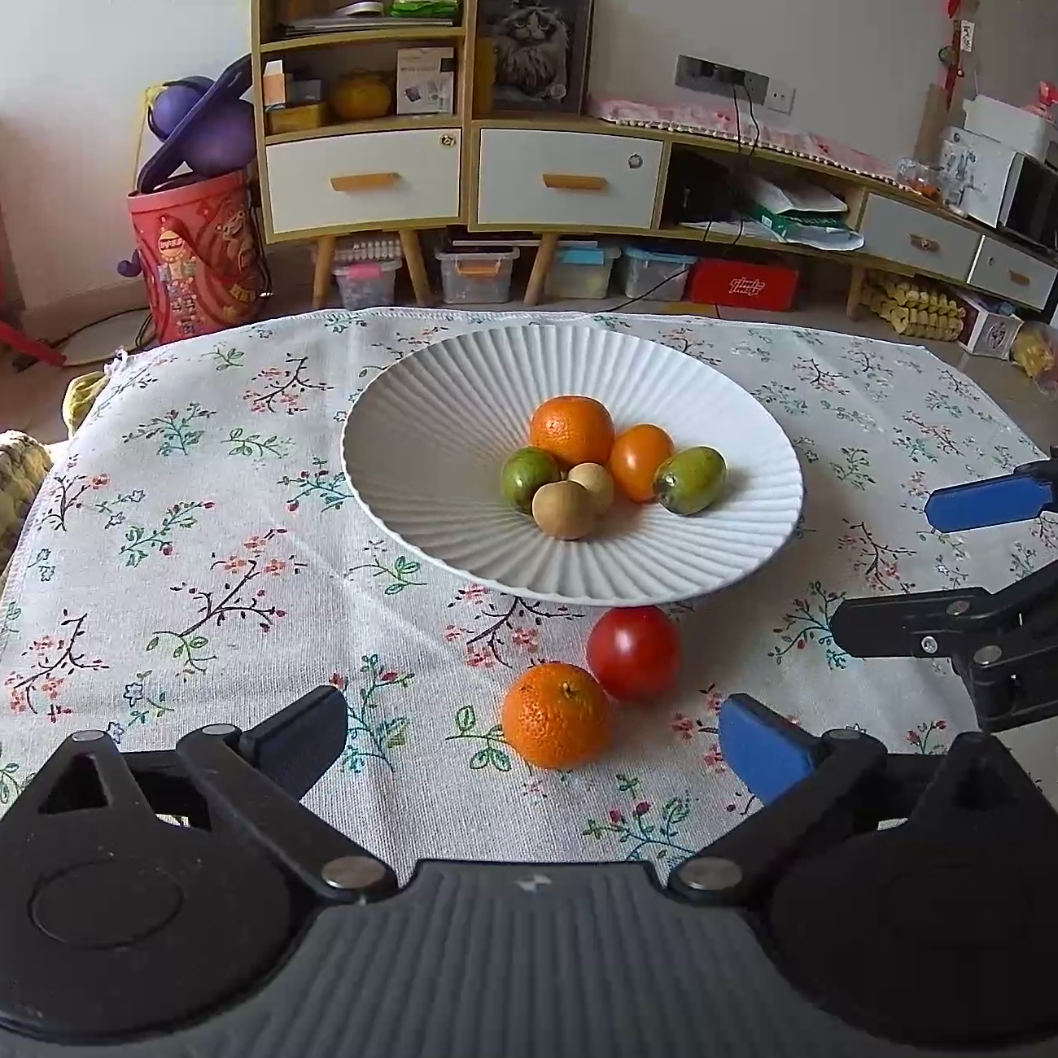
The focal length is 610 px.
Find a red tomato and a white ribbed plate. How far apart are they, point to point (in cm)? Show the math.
Red tomato: pixel (634, 652), depth ≈ 20.3 cm
White ribbed plate: pixel (422, 440), depth ≈ 28.2 cm
Difference in the image plane ≈ 12.4 cm
Depth difference = 28.2 - 20.3 = 7.9 cm
Straight-line distance = √(difference in the image plane² + depth difference²) = √(12.4² + 7.9²) = 14.7 cm
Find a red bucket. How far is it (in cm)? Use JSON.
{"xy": [198, 253], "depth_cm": 92.0}
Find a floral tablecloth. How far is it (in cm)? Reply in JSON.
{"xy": [186, 570], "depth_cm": 23.9}
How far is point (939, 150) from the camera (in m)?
1.178
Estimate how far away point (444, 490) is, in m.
0.266
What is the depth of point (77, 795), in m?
0.070
